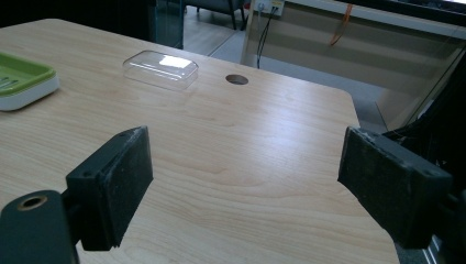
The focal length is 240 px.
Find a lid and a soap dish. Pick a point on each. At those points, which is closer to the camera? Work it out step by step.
Lid: pixel (161, 68), depth ≈ 43.9 cm
Soap dish: pixel (28, 87), depth ≈ 32.5 cm
Compare the depths: 32.5 < 43.9
Closer to the camera: soap dish
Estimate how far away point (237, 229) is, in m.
0.238
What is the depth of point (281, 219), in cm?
25.3
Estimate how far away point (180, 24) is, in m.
2.102
